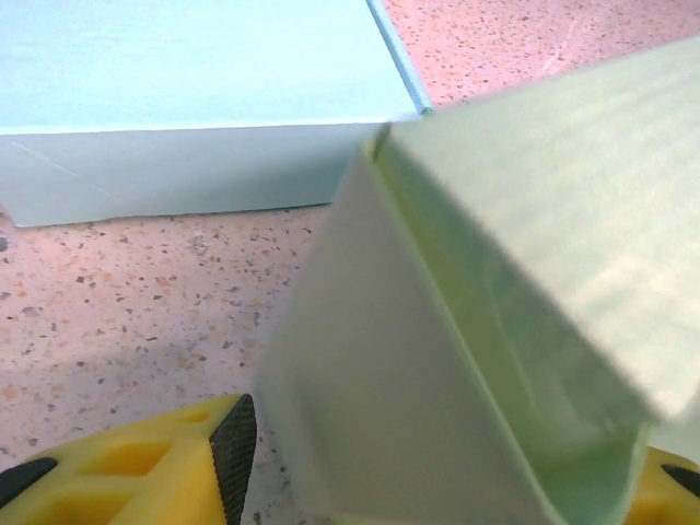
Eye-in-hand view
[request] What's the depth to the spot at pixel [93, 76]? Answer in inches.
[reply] 5.3 inches.
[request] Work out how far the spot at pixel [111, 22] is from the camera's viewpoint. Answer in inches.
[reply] 5.9 inches.
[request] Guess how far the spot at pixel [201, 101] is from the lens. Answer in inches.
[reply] 5.5 inches.
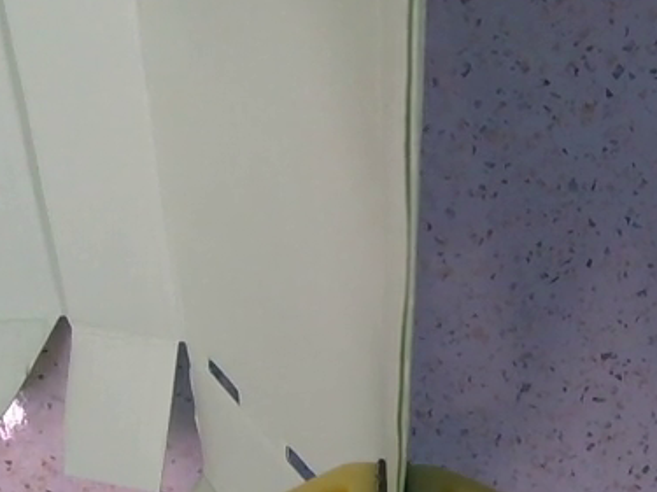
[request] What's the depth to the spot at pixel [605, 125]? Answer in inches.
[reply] 8.7 inches.
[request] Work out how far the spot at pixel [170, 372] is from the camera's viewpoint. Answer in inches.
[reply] 7.8 inches.
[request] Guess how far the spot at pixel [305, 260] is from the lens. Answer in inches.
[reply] 4.6 inches.
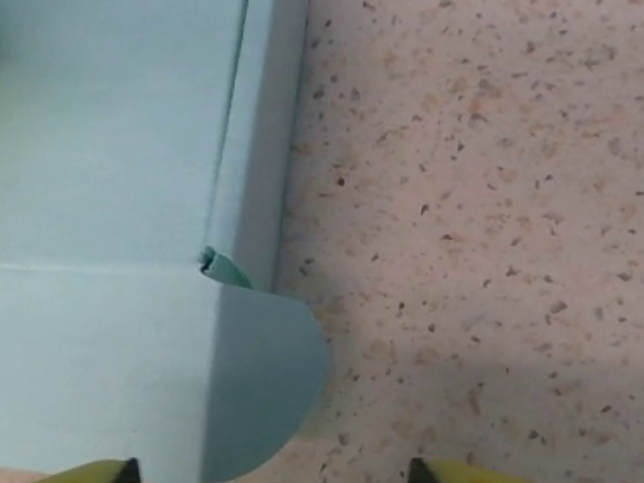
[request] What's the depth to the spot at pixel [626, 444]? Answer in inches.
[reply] 5.6 inches.
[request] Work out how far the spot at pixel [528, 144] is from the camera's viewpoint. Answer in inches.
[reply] 6.6 inches.
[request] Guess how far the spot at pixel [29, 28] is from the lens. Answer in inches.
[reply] 6.0 inches.
